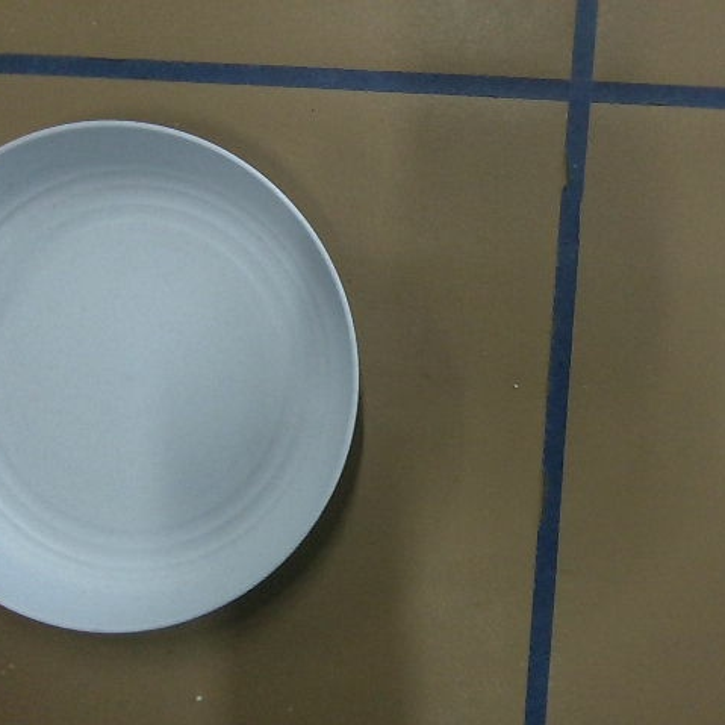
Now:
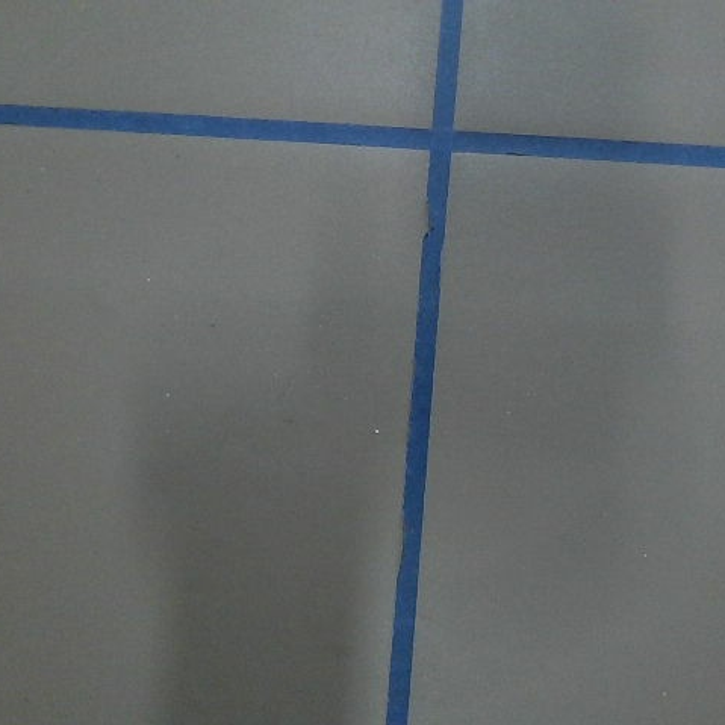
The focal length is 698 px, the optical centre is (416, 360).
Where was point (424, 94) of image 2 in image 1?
[562, 44]
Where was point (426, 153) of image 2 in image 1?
[565, 104]
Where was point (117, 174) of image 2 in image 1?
[252, 131]
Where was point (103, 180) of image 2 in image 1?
[239, 137]
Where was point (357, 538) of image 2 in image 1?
[498, 492]
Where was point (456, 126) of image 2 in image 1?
[594, 76]
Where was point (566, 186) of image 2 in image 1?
[709, 136]
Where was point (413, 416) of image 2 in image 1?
[553, 371]
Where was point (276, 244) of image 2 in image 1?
[413, 199]
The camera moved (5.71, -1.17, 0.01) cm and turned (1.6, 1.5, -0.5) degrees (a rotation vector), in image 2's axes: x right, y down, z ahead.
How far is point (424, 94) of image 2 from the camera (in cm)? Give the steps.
In image 1: (562, 44)
Lens distortion: small
Corrected for the turn = (562, 44) rotated by (-1.6, -1.5, 0.5) degrees = (544, 70)
Disparity in x = 544 - 424 = 120 px
Pixels from centre = 544 - 416 = 128 px
Depth = (focal length * move right - pixels from centre * move ahead) / disparity = (698 * 5.71 - 128 * 0.01) / 120 = (3985.58 - 1.28) / 120 = 3984.3 / 120 = 33.2 cm
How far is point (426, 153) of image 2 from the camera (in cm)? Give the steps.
In image 1: (565, 104)
Lens distortion: small
Corrected for the turn = (565, 104) rotated by (-1.6, -1.5, 0.5) degrees = (547, 128)
Disparity in x = 547 - 426 = 121 px
Pixels from centre = 547 - 416 = 131 px
Depth = (focal length * move right - pixels from centre * move ahead) / disparity = (698 * 5.71 - 131 * 0.01) / 121 = (3985.58 - 1.31) / 121 = 3984.27 / 121 = 32.9 cm
